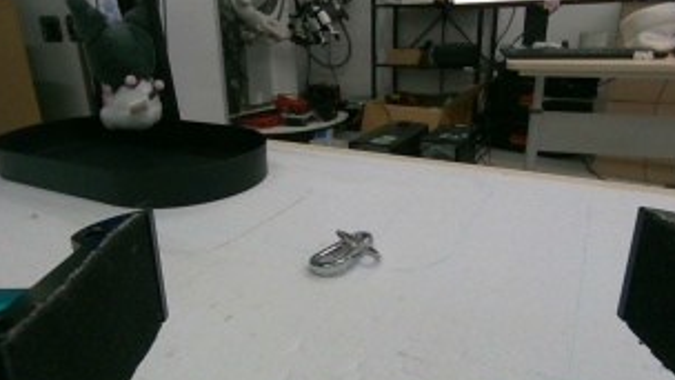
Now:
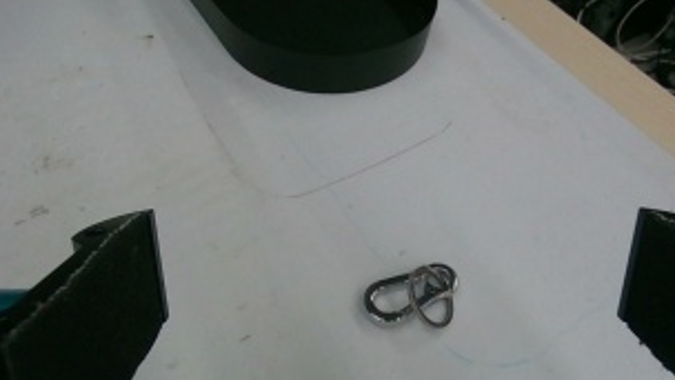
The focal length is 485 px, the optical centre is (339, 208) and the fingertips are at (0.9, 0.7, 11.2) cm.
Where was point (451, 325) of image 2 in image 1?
[382, 259]
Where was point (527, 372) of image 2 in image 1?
[450, 260]
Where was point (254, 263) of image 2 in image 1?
[208, 282]
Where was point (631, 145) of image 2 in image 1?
[431, 169]
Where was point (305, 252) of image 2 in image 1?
[246, 265]
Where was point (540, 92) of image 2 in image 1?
[359, 166]
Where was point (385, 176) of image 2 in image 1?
[282, 220]
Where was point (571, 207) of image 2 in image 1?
[417, 197]
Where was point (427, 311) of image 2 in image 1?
[360, 259]
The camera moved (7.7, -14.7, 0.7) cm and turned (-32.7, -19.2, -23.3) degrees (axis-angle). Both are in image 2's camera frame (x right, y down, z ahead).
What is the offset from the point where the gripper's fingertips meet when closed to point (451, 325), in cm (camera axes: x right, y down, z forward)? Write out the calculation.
Same point in image 1: (382, 259)
Lens distortion: small
Corrected for the turn = (382, 259) rotated by (32.7, 19.2, 23.3) degrees = (606, 17)
Shift in y = 17 - 325 = -308 px
Pixels from centre = 17 - 208 = -191 px
Depth = (focal length * move down - pixels from centre * move ahead) / shift = (485 * (-14.7) - (-191) * 0.7) / (-308) = (-7129.5 - (-133.7)) / (-308) = -6995.8 / (-308) = 22.7 cm
Right of the camera = (x - centre x) * depth / focal length = (451 - 339) * 22.7 / 485 = 5.2 cm
Down from the camera = (y - centre y) * depth / focal length = (325 - 208) * 22.7 / 485 = 5.5 cm
Offset = (right, down, depth) - fingertips = (5.2, 5.5, 22.7) - (0.9, 0.7, 11.2) = (4.3, 4.8, 11.5) cm
If I closed now, would that point be between the fingertips? no
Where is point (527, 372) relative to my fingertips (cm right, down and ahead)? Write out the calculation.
Same point in image 1: (450, 260)
Lens distortion: small
Corrected for the turn = (450, 260) rotated by (32.7, 19.2, 23.3) degrees = (687, 50)
Shift in y = 50 - 372 = -322 px
Pixels from centre = 50 - 208 = -158 px
Depth = (focal length * move down - pixels from centre * move ahead) / shift = (485 * (-14.7) - (-158) * 0.7) / (-322) = (-7129.5 - (-110.6)) / (-322) = -7018.9 / (-322) = 21.8 cm
Right of the camera = (x - centre x) * depth / focal length = (527 - 339) * 21.8 / 485 = 8.5 cm
Down from the camera = (y - centre y) * depth / focal length = (372 - 208) * 21.8 / 485 = 7.4 cm
Offset = (right, down, depth) - fingertips = (8.5, 7.4, 21.8) - (0.9, 0.7, 11.2) = (7.6, 6.7, 10.6) cm
If I closed now, would that point be between the fingertips? no
